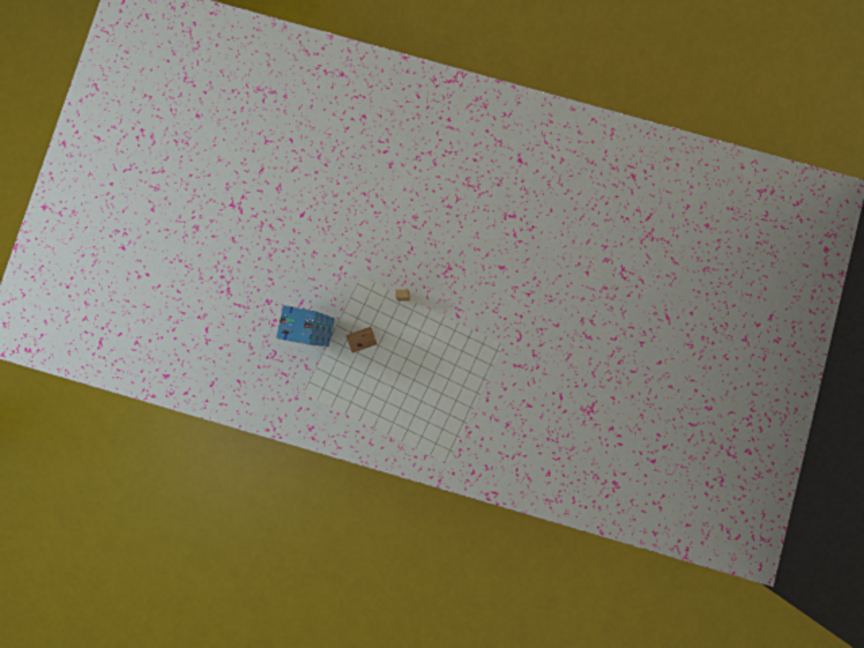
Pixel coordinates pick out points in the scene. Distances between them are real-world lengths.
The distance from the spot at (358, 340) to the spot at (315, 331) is 0.16 m.
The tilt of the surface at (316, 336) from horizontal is 89 deg.
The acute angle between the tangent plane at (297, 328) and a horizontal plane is 0 deg.
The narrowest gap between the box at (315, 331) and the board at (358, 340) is 0.04 m.
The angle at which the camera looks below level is 86 deg.
